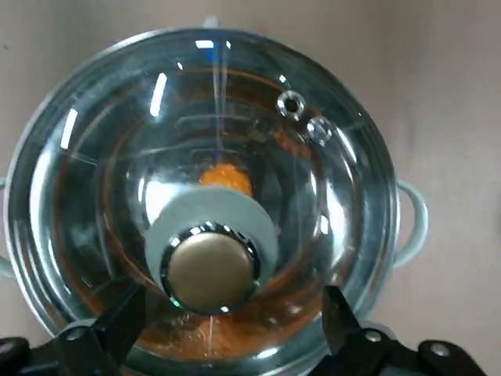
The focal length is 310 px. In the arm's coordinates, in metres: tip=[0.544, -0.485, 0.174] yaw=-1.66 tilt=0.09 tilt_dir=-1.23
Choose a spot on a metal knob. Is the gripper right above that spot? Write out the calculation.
Metal knob: pixel (209, 269)
Where the gripper would land: (235, 290)
Offset right in the picture ~ -0.011 m
Offset up in the picture ~ 0.021 m
Picture right, in the arm's axes = (cos(yaw), sin(yaw)) = (cos(-1.66), sin(-1.66)) = (-0.089, -0.996)
Picture up, in the arm's axes = (-sin(yaw), cos(yaw)) = (0.996, -0.089)
Move = offset right * picture right + offset up * picture up = -0.011 * (-0.089, -0.996) + 0.021 * (0.996, -0.089) = (0.022, 0.009) m
New position = tip + move = (0.544, -0.485) + (0.022, 0.009) = (0.566, -0.476) m
Length of the move = sqrt(0.022**2 + 0.009**2) = 0.024 m
Lined up (within 0.02 m)? 0.024 >= 0.02, so no
